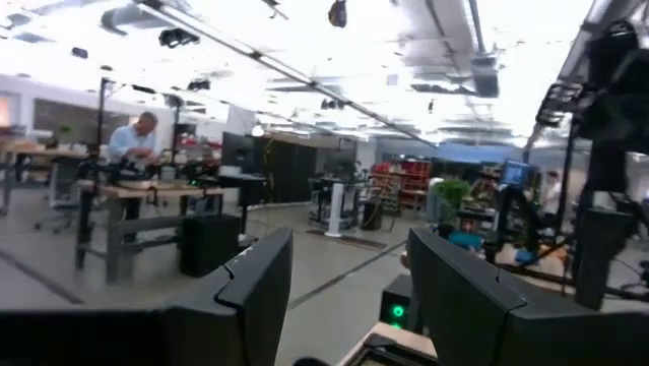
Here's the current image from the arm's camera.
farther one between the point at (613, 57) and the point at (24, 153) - the point at (24, 153)
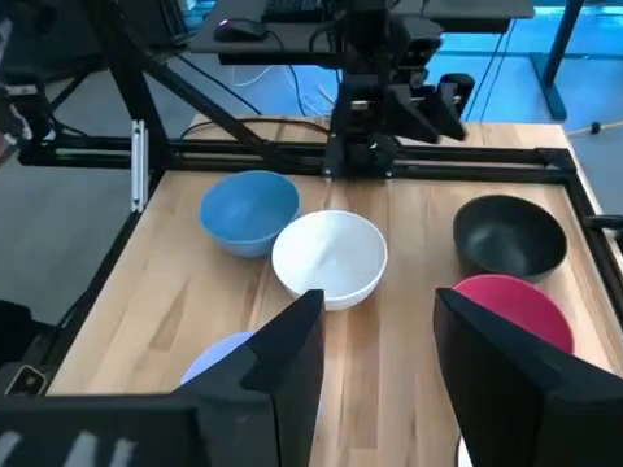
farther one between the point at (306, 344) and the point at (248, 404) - the point at (306, 344)
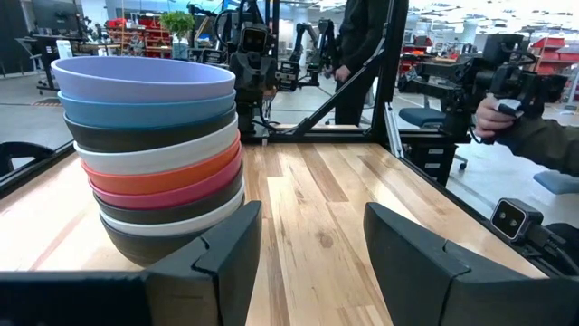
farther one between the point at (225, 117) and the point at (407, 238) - the point at (225, 117)
